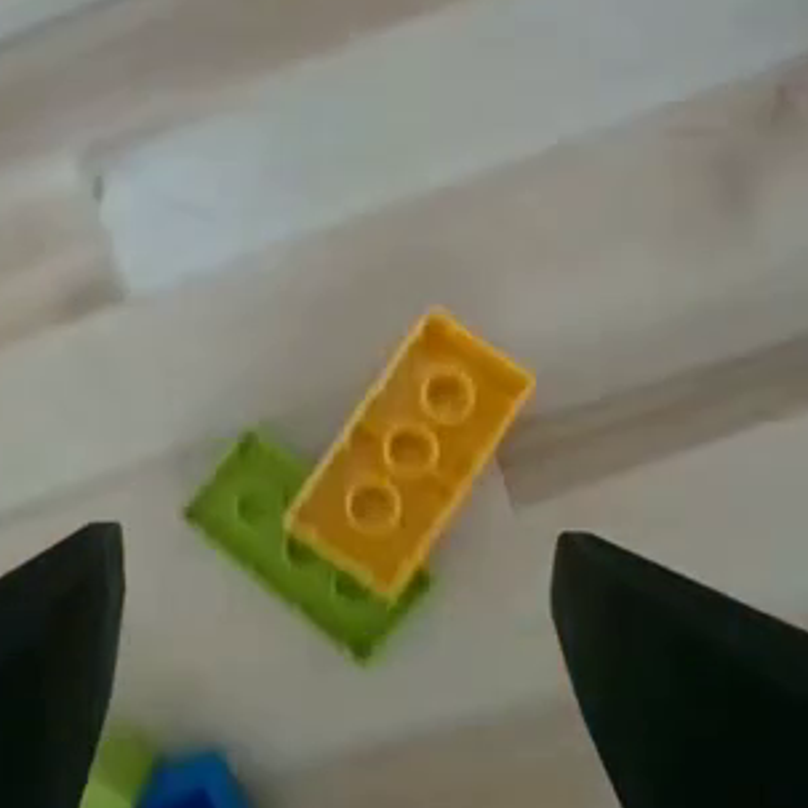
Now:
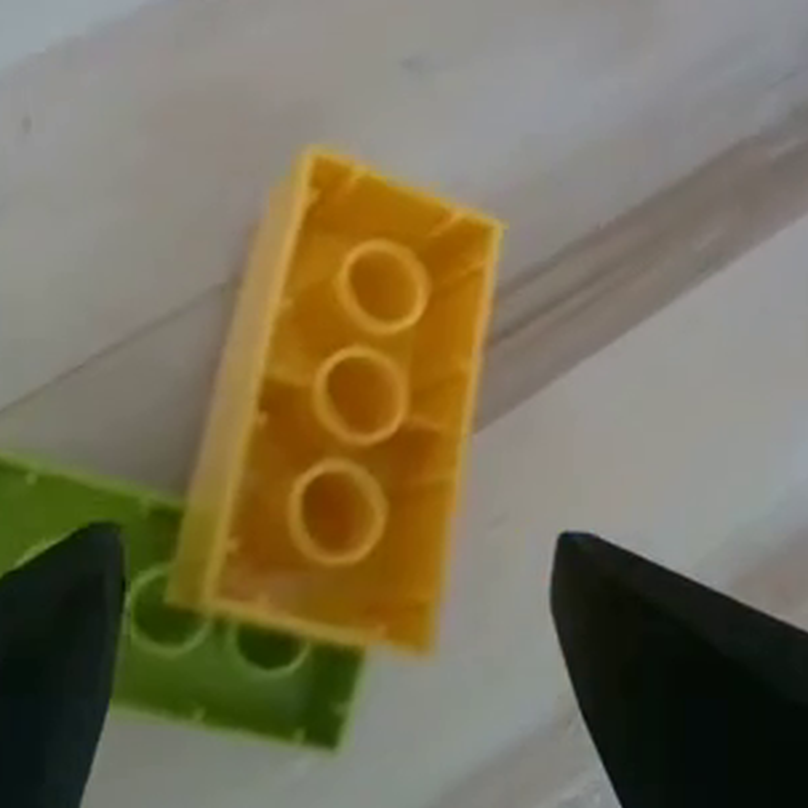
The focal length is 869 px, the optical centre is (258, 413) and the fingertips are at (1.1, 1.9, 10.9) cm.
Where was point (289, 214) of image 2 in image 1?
[405, 342]
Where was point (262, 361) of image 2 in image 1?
[358, 416]
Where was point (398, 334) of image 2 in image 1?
[445, 425]
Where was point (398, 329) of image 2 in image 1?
[446, 422]
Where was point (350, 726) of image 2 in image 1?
[387, 644]
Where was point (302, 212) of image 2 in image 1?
[411, 343]
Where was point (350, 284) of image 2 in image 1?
[428, 389]
